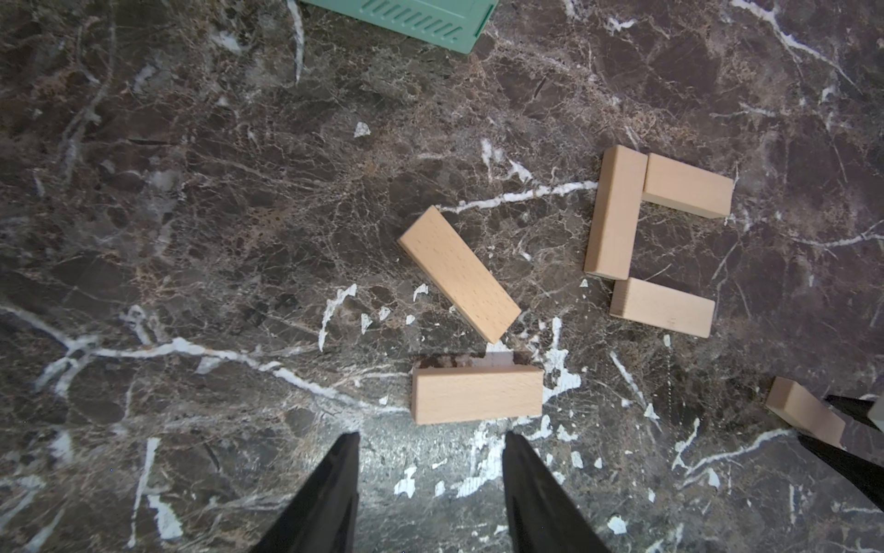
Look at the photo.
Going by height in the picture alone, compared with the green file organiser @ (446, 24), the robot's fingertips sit lower.
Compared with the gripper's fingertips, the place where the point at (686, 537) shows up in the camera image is lower.
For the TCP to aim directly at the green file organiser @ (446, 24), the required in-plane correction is 0.9cm right and 13.0cm up.
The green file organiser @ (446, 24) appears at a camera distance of 18.6cm.
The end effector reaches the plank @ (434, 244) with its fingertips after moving 0.1cm right, 1.7cm up and 11.8cm forward.
